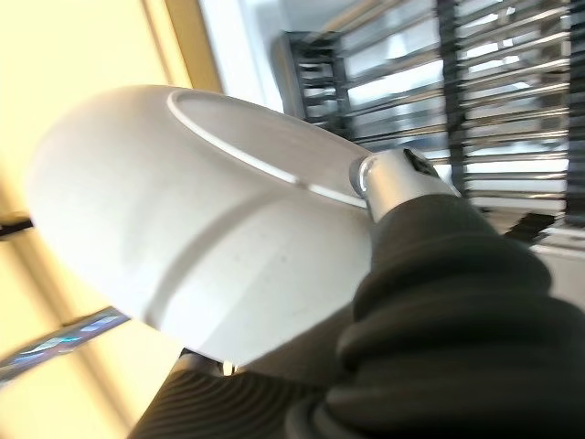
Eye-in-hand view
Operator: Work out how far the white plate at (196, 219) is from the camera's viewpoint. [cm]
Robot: Approximately 7.9 cm.
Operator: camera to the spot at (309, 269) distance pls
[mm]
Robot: The spot at (309, 269) sits about 76 mm away.
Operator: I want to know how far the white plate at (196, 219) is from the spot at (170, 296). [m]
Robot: About 0.022 m apart.
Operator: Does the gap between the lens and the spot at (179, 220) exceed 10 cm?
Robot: No.
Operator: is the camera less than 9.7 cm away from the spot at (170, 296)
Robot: Yes.
